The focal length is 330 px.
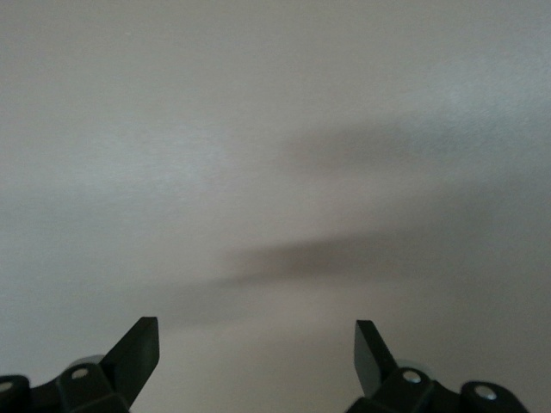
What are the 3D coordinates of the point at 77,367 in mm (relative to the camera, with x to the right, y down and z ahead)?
(-66, 52, 109)

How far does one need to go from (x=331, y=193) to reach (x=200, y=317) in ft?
0.460

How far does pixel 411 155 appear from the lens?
0.234 m

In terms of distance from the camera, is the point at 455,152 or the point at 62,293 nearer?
the point at 455,152

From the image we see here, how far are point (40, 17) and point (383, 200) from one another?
0.893 ft

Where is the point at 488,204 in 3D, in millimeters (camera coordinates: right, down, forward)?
(151, -4, 237)

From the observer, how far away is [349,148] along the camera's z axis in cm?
23.5

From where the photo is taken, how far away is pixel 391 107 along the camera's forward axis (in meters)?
0.230

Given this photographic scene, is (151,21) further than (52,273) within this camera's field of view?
No

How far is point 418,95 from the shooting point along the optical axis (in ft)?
0.747

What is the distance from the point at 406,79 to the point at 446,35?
37mm

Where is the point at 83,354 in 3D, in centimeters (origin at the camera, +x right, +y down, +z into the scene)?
(-15.9, 11.8, 27.0)

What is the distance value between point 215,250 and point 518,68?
0.805 feet

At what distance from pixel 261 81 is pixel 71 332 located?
24.6 cm

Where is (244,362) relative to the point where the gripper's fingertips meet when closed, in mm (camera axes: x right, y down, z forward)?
(-17, 59, 100)

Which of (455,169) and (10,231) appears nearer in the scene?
(455,169)

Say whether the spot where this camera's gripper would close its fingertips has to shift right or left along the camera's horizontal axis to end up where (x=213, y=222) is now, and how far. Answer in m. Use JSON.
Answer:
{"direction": "left", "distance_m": 0.038}

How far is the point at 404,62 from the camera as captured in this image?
0.737 feet

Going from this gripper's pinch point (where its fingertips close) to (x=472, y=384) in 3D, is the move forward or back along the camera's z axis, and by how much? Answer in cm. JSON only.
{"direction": "back", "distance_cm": 6.4}

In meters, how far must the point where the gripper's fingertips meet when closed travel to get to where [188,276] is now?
0.108

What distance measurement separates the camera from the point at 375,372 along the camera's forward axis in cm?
11.7

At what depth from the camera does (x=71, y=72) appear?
0.235m

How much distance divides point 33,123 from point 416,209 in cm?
28.6

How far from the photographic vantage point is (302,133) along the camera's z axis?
0.771 feet

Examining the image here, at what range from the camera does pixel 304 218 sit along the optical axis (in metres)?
0.244
